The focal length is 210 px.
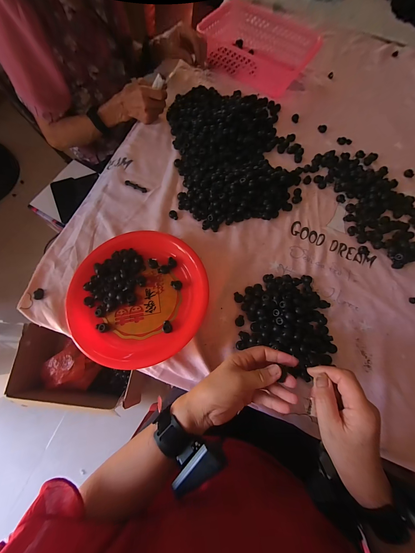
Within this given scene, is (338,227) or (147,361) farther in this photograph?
(338,227)

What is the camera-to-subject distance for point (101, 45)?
0.574m

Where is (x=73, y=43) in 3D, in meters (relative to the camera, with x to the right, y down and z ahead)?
(-0.320, -0.549, 0.526)

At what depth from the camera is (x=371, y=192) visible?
1.679 feet

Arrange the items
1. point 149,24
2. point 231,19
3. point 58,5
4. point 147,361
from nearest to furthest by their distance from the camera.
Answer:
point 147,361
point 58,5
point 231,19
point 149,24

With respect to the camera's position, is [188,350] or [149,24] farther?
[149,24]

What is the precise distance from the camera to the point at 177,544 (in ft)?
0.733

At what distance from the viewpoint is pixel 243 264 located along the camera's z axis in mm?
464

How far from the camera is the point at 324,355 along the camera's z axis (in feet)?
1.351

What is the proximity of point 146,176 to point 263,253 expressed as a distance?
0.331m

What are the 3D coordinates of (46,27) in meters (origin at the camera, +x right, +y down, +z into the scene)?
(-0.342, -0.525, 0.470)

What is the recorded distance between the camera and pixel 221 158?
1.710 ft

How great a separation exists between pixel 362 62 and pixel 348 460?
1016 millimetres

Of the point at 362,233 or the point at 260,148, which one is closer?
the point at 362,233

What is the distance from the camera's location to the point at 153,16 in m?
1.359

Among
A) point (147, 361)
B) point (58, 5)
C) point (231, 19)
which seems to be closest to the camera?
point (147, 361)

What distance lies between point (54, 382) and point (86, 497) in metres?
0.582

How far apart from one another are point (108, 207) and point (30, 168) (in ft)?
3.125

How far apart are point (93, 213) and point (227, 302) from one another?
35.5cm

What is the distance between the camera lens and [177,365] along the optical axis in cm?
38.8

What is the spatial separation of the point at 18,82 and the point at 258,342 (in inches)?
31.08

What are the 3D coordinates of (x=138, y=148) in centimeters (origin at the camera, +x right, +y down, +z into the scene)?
(-17.5, -31.6, 54.6)

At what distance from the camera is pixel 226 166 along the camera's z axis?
51.9 cm
